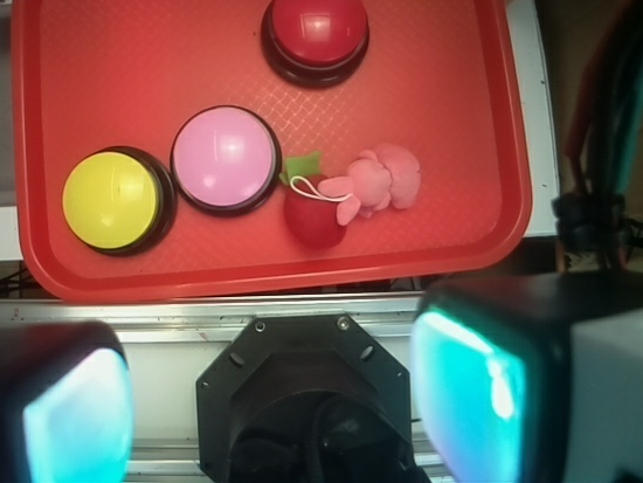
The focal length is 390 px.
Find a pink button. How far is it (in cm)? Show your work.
Position in the image: (223, 157)
Edge pixels: (171, 160), (281, 160)
Size in pixels = 281 − 171 = 110 px
True size ≈ 8.1 cm
Depth = focal length × true size ÷ size in pixels = 390 × 8.1 ÷ 110 = 28.7 cm
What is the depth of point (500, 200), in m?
0.316
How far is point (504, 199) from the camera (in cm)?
31.5
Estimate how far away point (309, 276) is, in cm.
29.5
